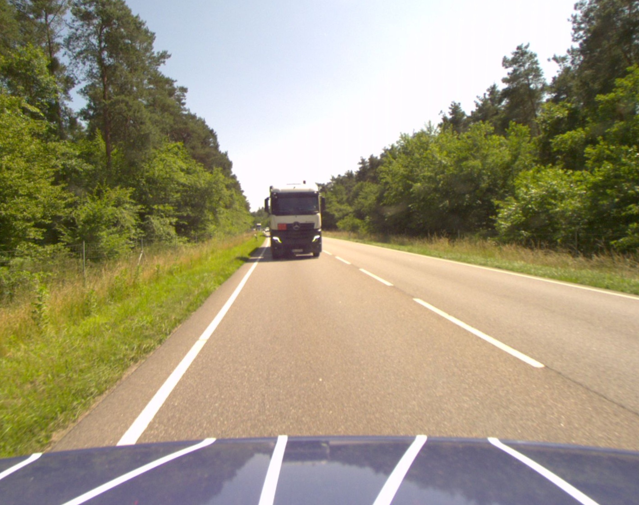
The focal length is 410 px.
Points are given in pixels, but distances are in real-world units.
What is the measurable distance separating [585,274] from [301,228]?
12.0 m

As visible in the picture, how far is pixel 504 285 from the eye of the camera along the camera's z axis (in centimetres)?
1112

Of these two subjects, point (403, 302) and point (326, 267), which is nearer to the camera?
point (403, 302)

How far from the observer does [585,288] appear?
10153mm

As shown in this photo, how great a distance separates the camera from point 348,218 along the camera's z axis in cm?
7581

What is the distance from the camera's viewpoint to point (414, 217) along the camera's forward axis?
38.1 m

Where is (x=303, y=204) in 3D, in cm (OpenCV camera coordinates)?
(-99, -272, 2290)

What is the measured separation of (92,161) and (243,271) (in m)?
22.3

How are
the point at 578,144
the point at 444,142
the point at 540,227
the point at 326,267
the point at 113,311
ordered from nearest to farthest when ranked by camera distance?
the point at 113,311 < the point at 326,267 < the point at 540,227 < the point at 578,144 < the point at 444,142

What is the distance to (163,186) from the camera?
30.3m

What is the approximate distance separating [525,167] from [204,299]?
31.2 meters

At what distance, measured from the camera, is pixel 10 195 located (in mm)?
11777

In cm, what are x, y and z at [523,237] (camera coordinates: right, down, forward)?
(961, -77, 2054)

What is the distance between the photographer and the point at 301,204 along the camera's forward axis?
75.1 ft

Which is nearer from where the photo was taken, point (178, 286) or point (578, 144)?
point (178, 286)

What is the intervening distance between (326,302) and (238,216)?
2818 inches

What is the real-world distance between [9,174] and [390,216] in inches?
1472

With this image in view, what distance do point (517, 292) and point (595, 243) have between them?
1047cm

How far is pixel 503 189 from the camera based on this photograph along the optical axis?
108 ft

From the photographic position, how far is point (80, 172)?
2438 centimetres

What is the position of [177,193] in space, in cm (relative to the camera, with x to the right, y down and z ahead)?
(-1329, -549, 3679)

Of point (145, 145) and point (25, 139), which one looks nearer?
point (25, 139)

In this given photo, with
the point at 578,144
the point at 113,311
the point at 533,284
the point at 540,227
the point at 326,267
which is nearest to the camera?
the point at 113,311
